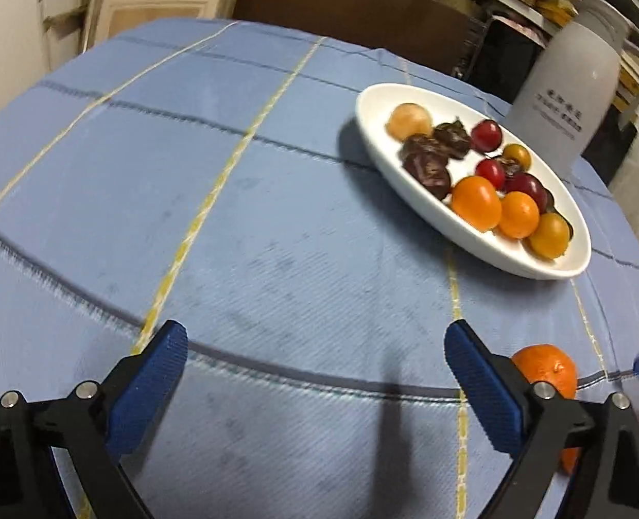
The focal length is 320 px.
Can you tell how far the surface at 487,235 is from the camera?
[A] 74.7 in
[B] 17.5 in
[C] 36.2 in
[D] 8.5 in
D
Estimate the distance between the camera and the surface at 473,30.
[A] 58.3 in
[B] 33.2 in
B
Guess how far the surface at 508,424 is from the lens.
[A] 3.7 in
[B] 2.5 in
B
